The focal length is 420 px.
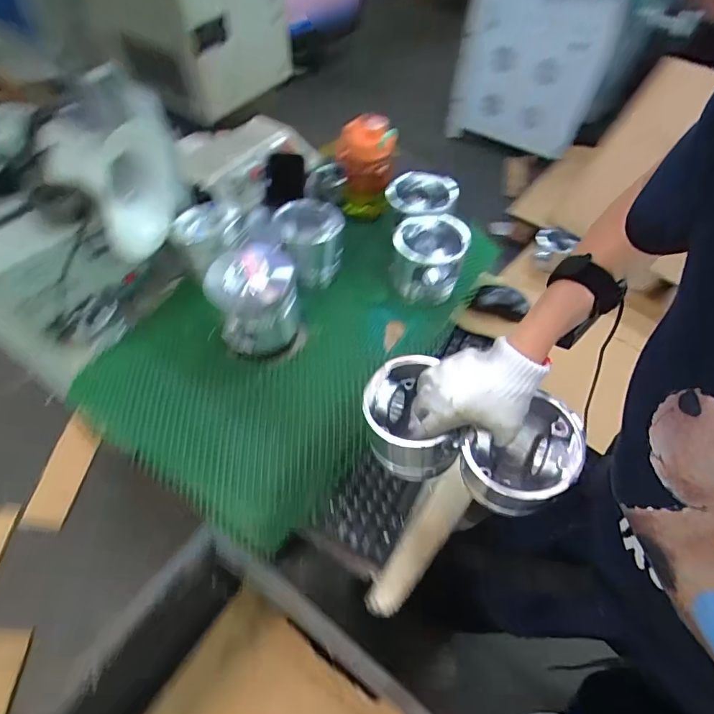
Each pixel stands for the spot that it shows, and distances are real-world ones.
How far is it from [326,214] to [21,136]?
0.47 meters

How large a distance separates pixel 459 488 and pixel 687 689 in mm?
289

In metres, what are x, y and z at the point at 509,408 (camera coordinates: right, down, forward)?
(0.140, 0.049, 0.389)

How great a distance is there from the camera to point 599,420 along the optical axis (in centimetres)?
63.9

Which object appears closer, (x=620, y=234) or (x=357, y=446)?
(x=620, y=234)

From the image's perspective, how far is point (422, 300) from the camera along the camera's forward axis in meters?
0.72

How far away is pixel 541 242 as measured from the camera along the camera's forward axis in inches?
54.30

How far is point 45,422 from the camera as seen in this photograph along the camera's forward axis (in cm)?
129.0

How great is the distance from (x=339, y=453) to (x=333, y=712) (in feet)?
1.48

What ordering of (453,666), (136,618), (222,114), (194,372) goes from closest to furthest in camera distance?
(222,114), (136,618), (194,372), (453,666)

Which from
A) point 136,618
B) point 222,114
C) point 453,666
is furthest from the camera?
point 453,666

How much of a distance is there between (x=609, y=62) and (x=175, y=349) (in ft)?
8.69

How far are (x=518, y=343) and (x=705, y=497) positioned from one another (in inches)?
8.09

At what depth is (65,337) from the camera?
0.66 metres

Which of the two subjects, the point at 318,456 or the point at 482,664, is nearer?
the point at 318,456

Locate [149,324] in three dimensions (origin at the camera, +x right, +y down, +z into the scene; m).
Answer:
(-0.371, -0.057, 0.733)

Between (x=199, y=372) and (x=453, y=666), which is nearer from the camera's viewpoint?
(x=199, y=372)

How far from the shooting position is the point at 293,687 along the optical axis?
684 mm

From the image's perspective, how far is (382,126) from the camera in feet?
2.32

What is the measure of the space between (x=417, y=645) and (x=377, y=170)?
118.5cm

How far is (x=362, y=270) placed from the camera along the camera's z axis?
31.47 inches

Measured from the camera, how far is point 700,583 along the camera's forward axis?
0.20 metres

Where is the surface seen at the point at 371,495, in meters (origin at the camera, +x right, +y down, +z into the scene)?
(0.020, 0.202, 0.601)
